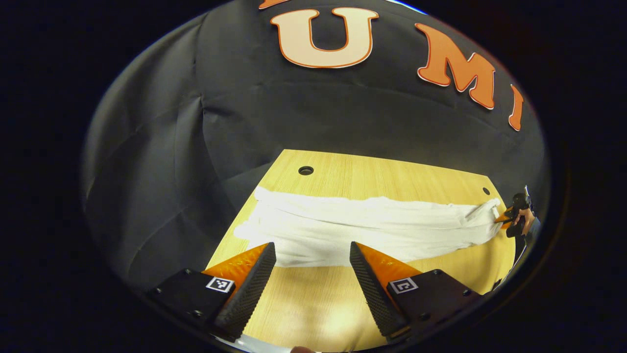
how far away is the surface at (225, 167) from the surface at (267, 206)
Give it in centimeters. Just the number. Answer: 26.6
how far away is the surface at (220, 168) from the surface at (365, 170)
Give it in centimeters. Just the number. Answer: 49.3
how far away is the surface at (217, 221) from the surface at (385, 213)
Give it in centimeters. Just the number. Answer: 62.8
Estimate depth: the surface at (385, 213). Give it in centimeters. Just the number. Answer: 33.5
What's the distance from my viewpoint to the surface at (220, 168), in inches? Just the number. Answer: 19.1
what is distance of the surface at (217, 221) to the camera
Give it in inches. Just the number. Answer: 21.8
